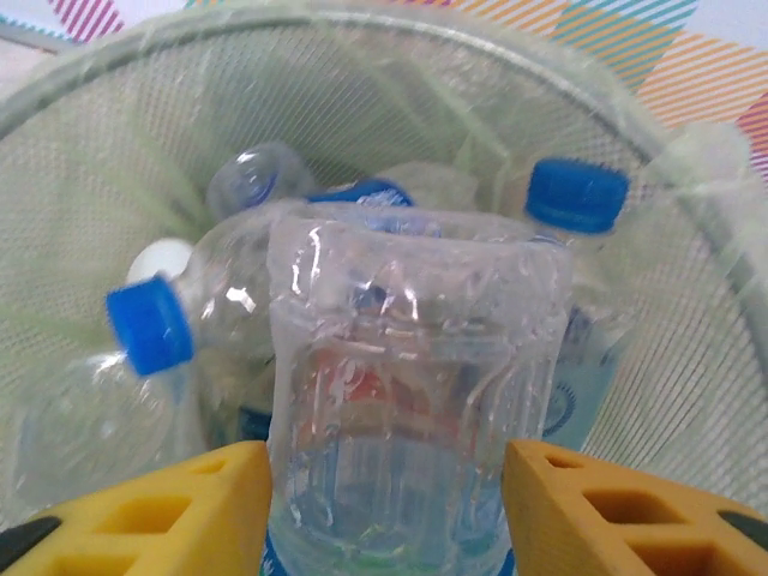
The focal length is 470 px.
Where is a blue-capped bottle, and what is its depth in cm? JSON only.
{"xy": [577, 198], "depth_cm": 15.9}
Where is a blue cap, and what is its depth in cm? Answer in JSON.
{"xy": [145, 311], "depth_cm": 14.4}
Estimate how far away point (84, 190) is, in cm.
17.9
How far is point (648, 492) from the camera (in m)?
0.069
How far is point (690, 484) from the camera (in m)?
0.159
